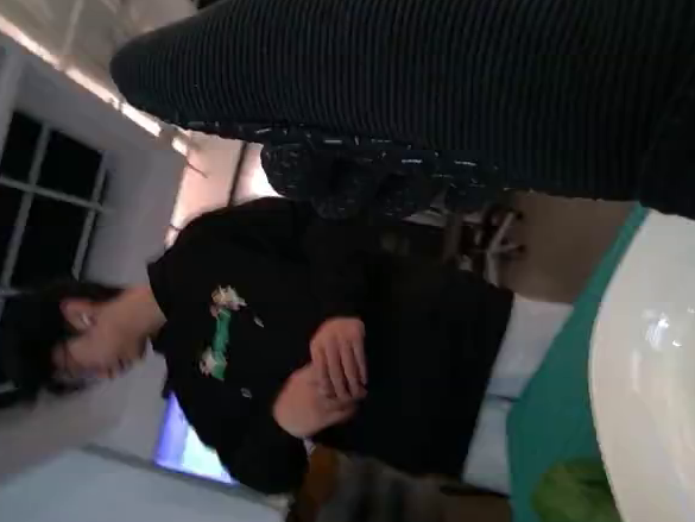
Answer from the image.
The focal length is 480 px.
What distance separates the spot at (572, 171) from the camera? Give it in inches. 2.6 inches
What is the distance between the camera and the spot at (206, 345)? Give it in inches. 29.4 inches
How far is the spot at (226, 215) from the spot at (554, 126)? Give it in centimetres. 77.4 centimetres
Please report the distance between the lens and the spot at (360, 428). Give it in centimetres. 72.5 centimetres
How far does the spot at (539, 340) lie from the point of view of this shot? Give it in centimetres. 71.3 centimetres
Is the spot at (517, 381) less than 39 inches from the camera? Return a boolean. true
